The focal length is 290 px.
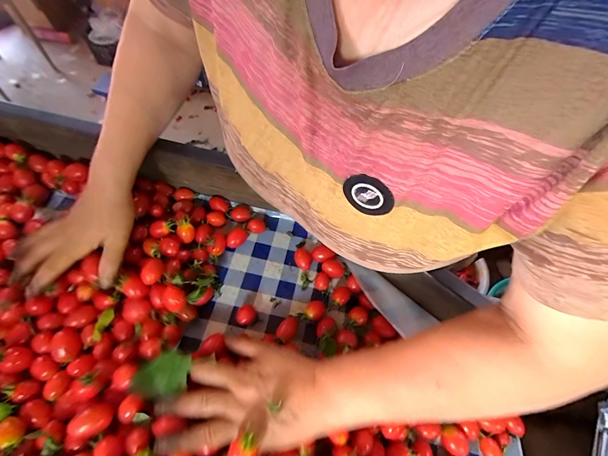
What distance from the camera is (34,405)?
0.306 metres

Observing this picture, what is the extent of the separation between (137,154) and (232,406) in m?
0.300

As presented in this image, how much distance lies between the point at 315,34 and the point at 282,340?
310 mm

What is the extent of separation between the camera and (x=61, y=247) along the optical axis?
1.132 feet

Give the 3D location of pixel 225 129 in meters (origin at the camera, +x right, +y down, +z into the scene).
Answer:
(-0.072, -0.091, 0.274)

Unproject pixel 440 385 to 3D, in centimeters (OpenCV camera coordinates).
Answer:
(10.7, 12.4, 22.8)

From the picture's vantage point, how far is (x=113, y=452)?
0.899 ft

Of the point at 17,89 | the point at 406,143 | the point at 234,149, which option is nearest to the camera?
the point at 406,143

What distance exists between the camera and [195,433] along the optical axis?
10.59 inches

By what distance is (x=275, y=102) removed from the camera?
0.711 ft

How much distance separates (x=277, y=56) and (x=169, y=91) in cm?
22.0

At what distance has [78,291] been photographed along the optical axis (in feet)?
1.168

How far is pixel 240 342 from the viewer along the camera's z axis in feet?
1.092

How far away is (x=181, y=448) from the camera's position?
0.263m

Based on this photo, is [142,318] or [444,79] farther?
[142,318]

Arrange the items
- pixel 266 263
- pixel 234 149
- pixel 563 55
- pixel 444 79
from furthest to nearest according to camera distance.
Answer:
pixel 266 263
pixel 234 149
pixel 444 79
pixel 563 55

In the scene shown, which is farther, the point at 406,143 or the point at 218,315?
the point at 218,315

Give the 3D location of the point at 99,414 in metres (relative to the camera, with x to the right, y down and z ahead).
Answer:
(-0.198, 0.180, 0.289)

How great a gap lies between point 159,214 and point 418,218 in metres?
0.357

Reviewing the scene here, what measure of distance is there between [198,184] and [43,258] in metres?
0.199

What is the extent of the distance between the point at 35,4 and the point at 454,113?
2684mm

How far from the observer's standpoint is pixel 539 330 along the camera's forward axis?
195 millimetres

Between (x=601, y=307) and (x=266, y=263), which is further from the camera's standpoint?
(x=266, y=263)
